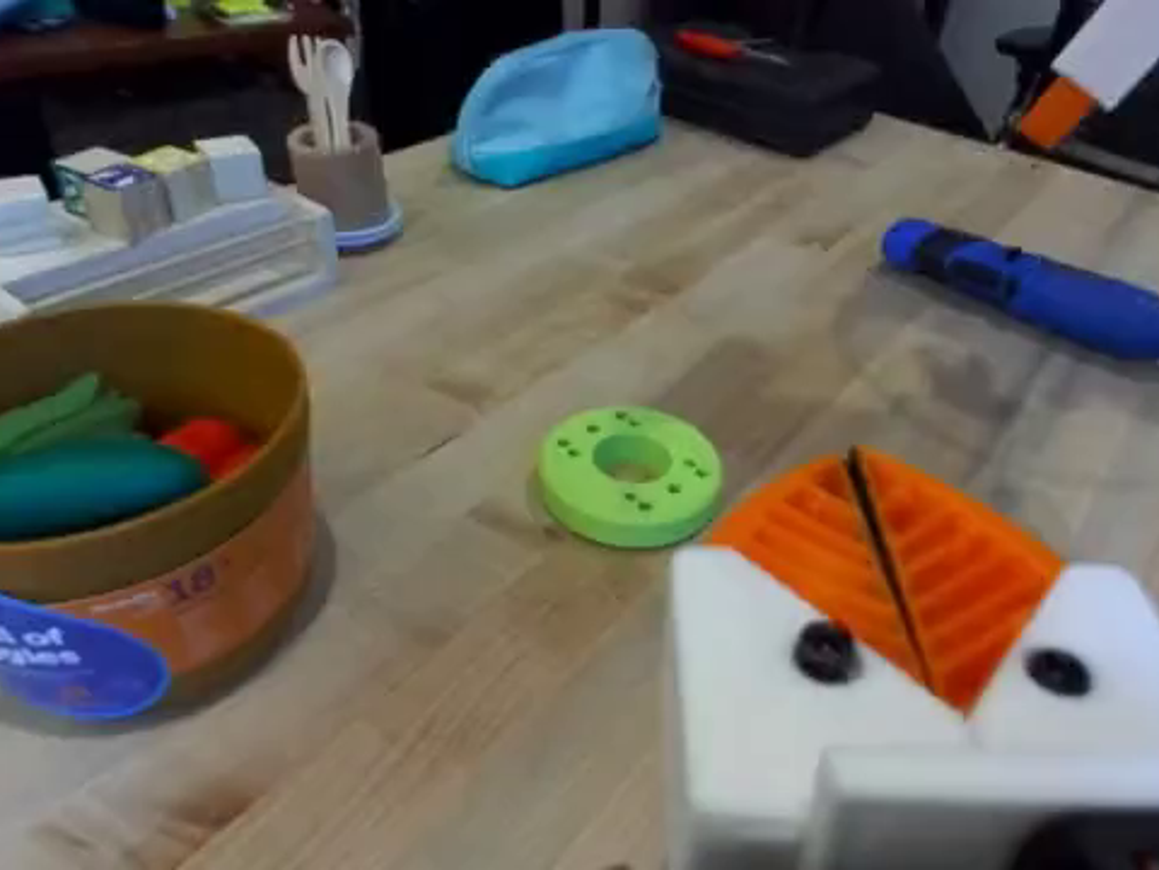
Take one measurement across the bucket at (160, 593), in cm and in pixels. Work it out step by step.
Real size ≈ 15.2 cm
Edge pixels: (79, 310), (96, 716)
Size in the image = √((96 - 79)² + (716 - 310)²) = 406 px
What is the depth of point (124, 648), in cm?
27.7
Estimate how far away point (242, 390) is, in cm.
35.7
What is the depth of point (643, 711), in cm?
33.2
